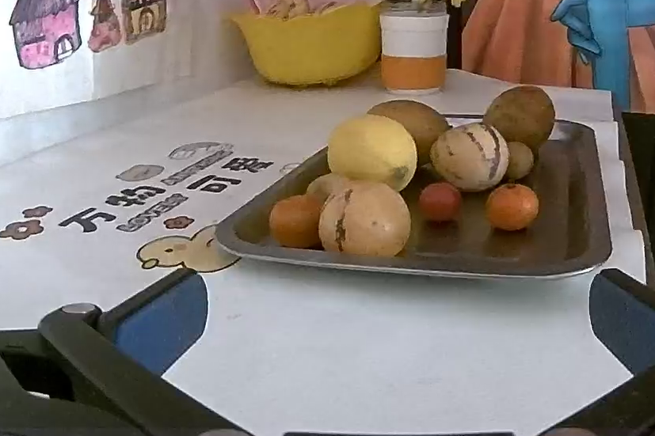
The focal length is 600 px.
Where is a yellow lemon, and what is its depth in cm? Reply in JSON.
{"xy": [372, 152], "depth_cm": 36.4}
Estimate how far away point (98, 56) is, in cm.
51.6
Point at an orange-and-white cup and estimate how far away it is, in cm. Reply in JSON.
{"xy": [413, 49], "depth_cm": 68.3}
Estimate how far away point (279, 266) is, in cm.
29.3
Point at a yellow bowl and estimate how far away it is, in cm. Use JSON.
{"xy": [305, 49], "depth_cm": 68.5}
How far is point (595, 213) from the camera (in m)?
0.307
